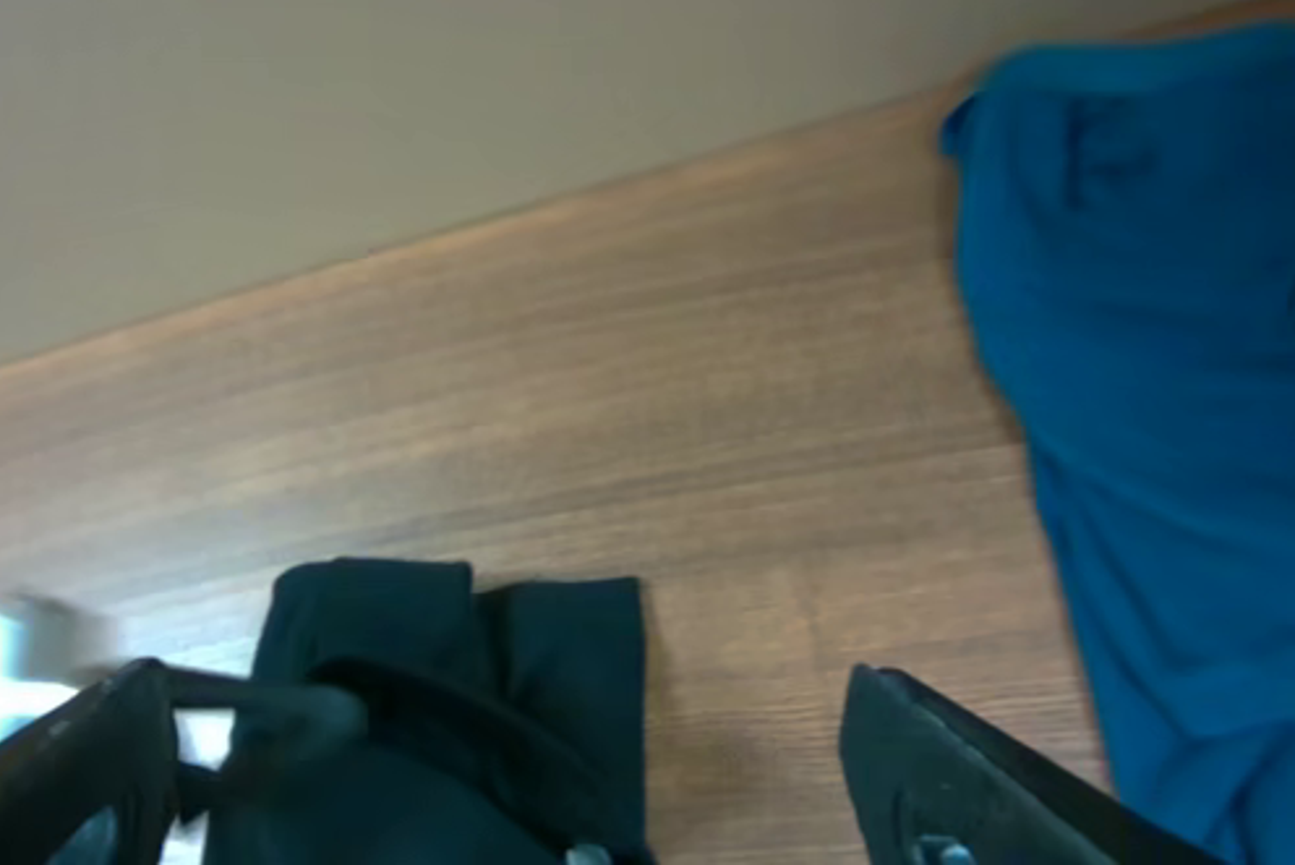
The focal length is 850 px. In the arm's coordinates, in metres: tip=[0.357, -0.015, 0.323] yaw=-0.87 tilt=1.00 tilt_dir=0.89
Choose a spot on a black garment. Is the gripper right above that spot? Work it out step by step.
Black garment: pixel (492, 774)
Spot straight below the gripper: (736, 850)
Gap right in the image ≈ -0.097 m
Gap up in the image ≈ 0.027 m
Image right, in the arm's axes = (cos(yaw), sin(yaw)) = (cos(-0.87), sin(-0.87)) = (0.645, -0.764)
Image up, in the arm's axes = (-sin(yaw), cos(yaw)) = (0.764, 0.645)
Move = gap right · image right + gap up · image up = -0.097 · (0.645, -0.764) + 0.027 · (0.764, 0.645) = (-0.042, 0.092) m
Goal = tip + move = (0.357, -0.015) + (-0.042, 0.092) = (0.315, 0.077) m
Distance to move = √((-0.042)² + 0.092²) = 0.101 m
Lined up (within 0.02 m)? 0.101 ≥ 0.02, so no
